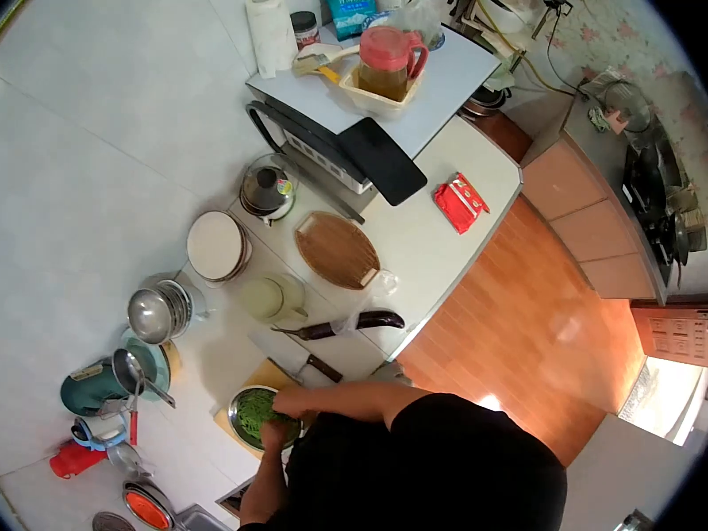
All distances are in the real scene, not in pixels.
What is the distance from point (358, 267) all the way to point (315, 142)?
0.396 meters

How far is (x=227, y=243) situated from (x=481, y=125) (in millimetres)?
1655

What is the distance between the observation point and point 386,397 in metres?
0.384

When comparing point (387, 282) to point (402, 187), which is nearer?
point (402, 187)

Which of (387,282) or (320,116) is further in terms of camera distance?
(387,282)

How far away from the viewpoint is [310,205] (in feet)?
2.605

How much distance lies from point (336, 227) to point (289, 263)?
172mm

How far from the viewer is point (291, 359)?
751 millimetres

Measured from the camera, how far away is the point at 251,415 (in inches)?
27.51

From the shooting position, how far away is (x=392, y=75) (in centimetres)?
34.6

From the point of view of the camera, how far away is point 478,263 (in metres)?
1.489

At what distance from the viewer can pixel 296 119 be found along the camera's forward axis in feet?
1.529

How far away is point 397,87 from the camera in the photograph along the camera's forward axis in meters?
0.373

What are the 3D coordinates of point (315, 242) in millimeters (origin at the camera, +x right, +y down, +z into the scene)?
(-109, -66, 767)

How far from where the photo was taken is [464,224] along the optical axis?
76.6cm

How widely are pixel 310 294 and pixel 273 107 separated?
49.2cm

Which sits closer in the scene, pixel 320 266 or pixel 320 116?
pixel 320 116

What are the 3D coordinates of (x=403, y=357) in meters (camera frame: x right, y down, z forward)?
(0.289, 0.516, 1.467)

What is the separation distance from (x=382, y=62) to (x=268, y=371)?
0.818 m

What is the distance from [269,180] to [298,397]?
562mm

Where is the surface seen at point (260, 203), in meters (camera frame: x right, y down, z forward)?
(-0.286, -0.192, 0.795)
